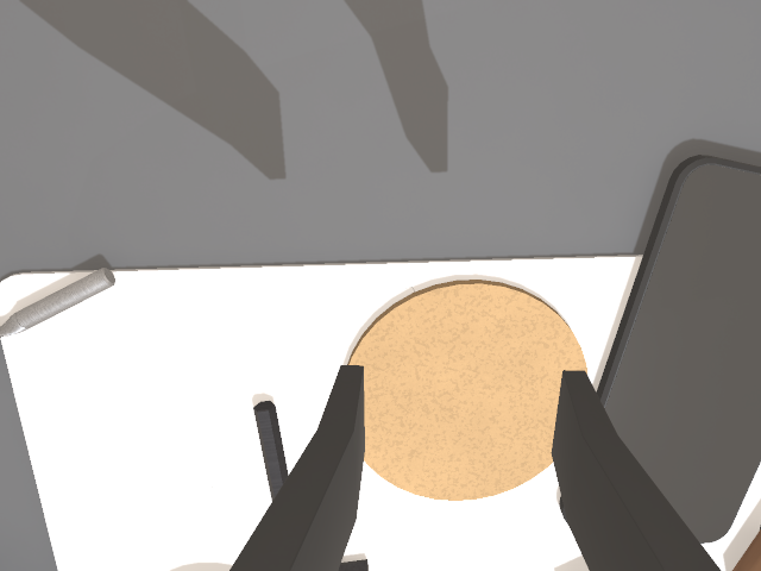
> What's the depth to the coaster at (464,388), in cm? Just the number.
25.0
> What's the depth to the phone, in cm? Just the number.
24.6
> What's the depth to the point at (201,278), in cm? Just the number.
23.0
